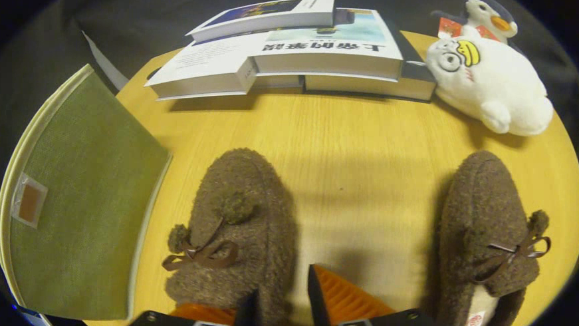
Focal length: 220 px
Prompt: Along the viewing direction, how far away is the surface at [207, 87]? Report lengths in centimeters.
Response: 23.7

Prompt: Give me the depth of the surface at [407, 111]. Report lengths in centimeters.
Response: 22.8

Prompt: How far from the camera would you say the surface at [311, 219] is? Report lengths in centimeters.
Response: 18.0

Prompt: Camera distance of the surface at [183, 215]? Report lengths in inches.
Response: 8.0

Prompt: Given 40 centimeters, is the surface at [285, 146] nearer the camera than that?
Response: yes

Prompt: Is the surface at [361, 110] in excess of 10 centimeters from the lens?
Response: yes

